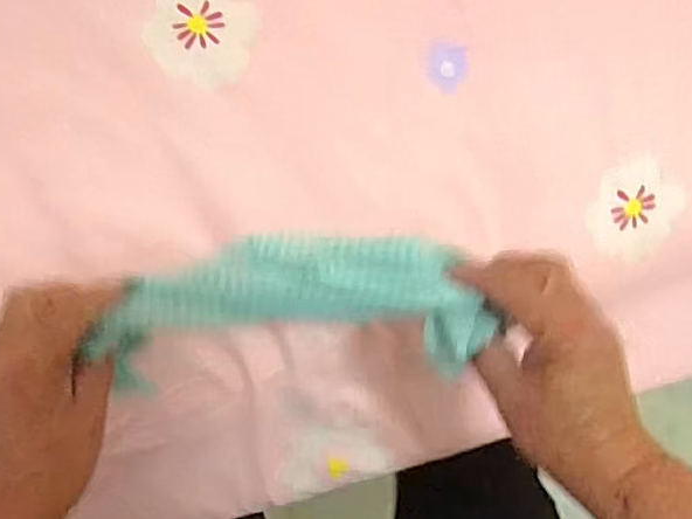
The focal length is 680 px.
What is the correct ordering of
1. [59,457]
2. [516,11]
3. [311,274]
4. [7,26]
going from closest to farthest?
[59,457], [311,274], [7,26], [516,11]

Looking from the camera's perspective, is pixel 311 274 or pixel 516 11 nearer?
pixel 311 274

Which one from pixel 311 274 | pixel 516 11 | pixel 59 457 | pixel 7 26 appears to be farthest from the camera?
pixel 516 11

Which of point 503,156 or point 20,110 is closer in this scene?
point 20,110

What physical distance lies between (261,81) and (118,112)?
96 millimetres

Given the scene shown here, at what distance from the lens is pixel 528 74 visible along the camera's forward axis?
48.2cm

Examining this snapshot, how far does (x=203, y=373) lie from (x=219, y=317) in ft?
0.415

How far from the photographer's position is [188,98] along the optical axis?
0.443 m

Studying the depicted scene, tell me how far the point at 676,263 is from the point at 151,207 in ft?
1.264

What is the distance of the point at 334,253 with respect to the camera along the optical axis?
0.353 metres

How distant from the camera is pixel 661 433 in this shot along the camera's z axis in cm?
103.9

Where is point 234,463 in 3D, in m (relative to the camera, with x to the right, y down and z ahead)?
(-0.083, 0.152, 0.501)

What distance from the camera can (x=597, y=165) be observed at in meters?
0.496

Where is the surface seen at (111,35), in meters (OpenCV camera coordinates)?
(-0.151, -0.145, 0.430)

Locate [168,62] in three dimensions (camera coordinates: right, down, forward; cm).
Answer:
(-11.6, -12.9, 43.8)

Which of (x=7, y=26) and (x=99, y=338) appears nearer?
(x=99, y=338)

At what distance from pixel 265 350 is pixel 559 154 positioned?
249 millimetres

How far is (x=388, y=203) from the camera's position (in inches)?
18.75

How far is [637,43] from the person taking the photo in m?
0.492

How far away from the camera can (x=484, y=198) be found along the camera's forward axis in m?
0.486

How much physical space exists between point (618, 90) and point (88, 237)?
0.383 metres

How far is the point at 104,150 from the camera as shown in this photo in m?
0.443

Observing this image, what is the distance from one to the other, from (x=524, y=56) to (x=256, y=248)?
0.251m
